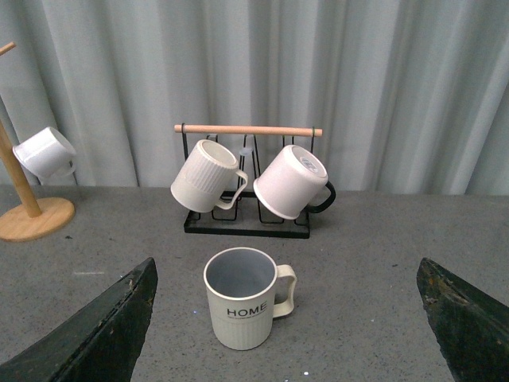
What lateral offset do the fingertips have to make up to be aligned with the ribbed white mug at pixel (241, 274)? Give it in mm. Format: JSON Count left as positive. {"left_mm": 27}
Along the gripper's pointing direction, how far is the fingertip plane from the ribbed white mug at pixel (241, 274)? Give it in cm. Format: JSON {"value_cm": 23.2}
